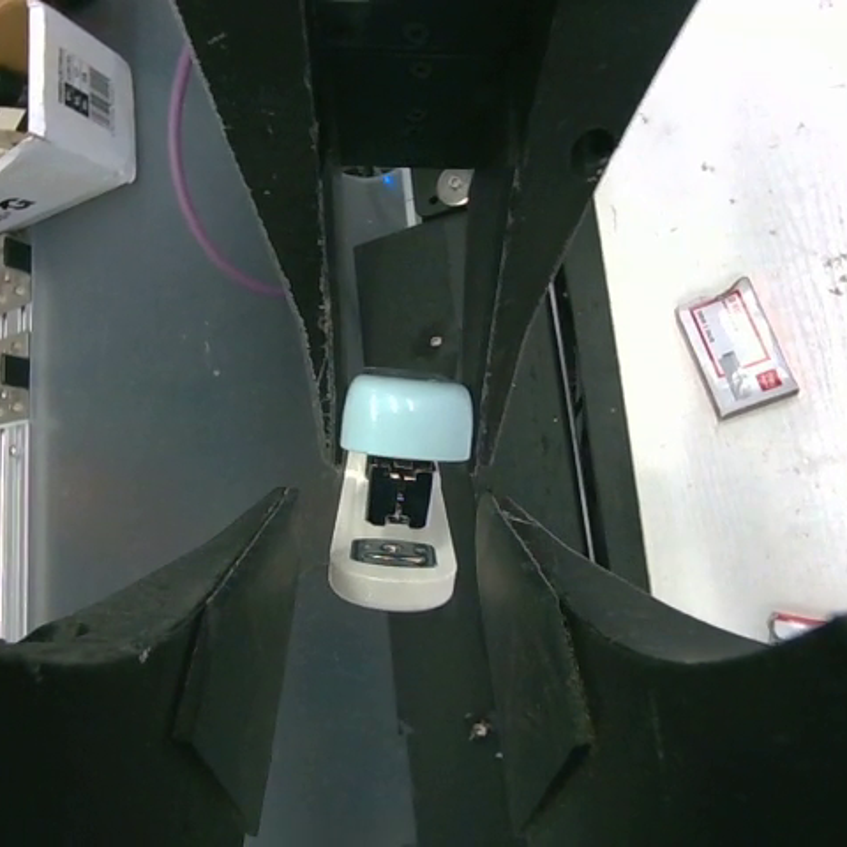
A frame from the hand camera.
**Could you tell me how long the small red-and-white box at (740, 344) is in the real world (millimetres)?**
approximately 63 mm

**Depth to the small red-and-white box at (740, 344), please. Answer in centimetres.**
approximately 36.5 cm

